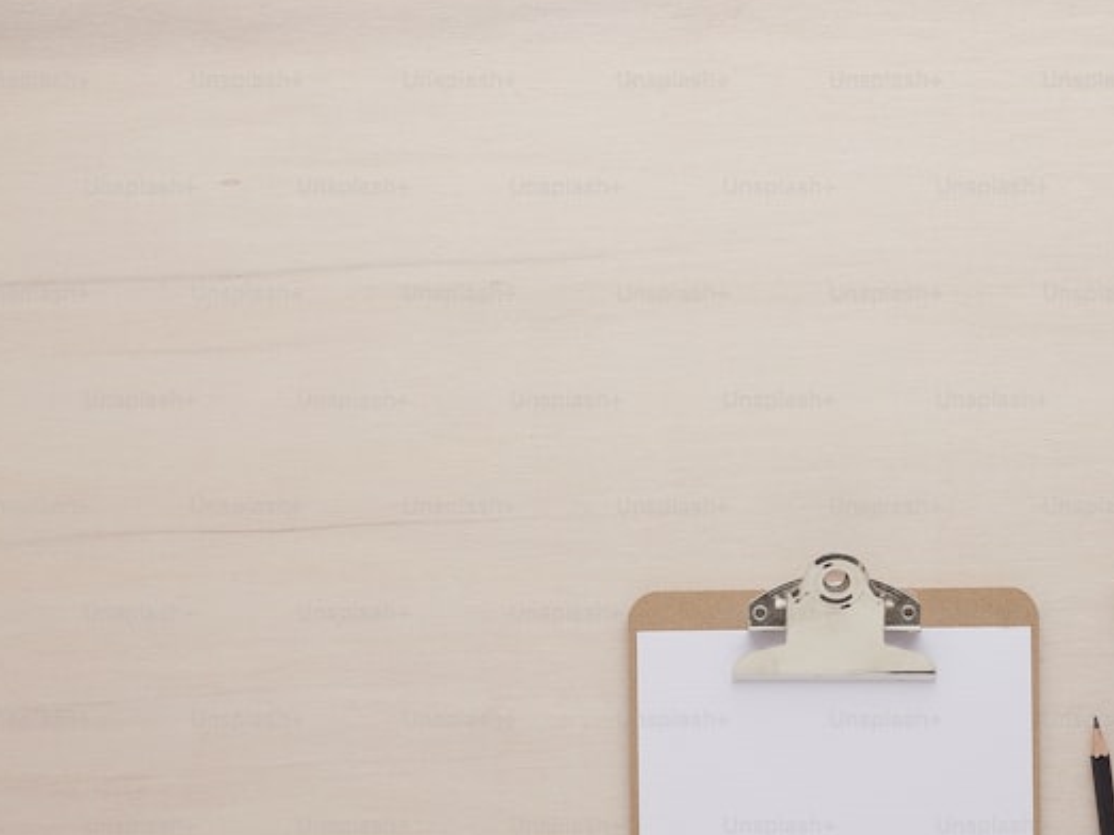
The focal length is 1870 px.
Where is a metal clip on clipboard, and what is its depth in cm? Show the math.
Pixel: (833, 627)
Endpoints: (750, 629), (919, 627)
Size in pixels = sqrt((919 - 750)^2 + (629 - 627)^2) = 169 px
Actual size ≈ 6.4 cm
Depth = focal length * actual size / size in pixels = 1870 * 6.4 / 169 = 70.8 cm
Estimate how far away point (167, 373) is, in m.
0.725
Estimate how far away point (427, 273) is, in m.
0.722
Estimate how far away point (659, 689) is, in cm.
71.8
